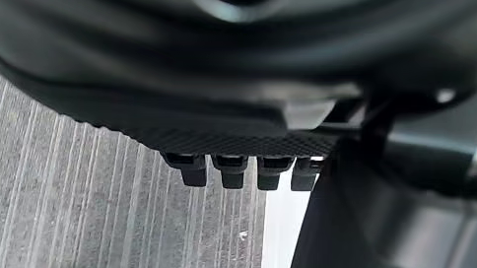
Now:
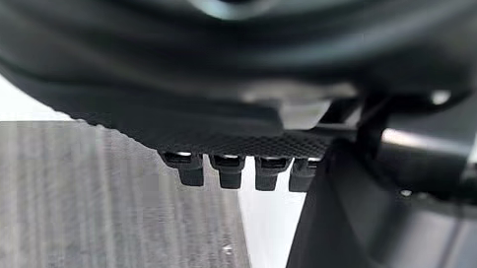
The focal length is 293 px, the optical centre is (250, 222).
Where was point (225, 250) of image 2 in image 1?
[240, 236]
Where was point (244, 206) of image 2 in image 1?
[270, 197]
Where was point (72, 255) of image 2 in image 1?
[98, 202]
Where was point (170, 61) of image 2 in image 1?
on the gripper
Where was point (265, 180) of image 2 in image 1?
on the gripper
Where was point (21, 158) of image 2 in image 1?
hidden
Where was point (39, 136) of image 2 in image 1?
hidden
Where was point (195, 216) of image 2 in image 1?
[220, 195]
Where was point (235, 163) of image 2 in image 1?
on the gripper
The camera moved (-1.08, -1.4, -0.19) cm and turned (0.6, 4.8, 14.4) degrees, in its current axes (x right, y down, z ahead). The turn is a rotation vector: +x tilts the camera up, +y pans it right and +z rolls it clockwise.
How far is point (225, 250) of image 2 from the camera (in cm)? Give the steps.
Match in image 1: (240, 236)
Lens distortion: small
With the camera's turn undone = (240, 236) rotated by (-0.6, -4.8, -14.4) degrees = (220, 244)
Disparity in y = 244 - 250 = -6 px, too small to triangulate
Depth: about 60.8 cm
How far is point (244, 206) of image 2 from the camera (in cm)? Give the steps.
Match in image 1: (270, 197)
Lens distortion: small
With the camera's turn undone = (270, 197) rotated by (-0.6, -4.8, -14.4) degrees = (239, 199)
Disparity in y = 199 - 206 = -7 px, too small to triangulate
Depth: about 60.7 cm
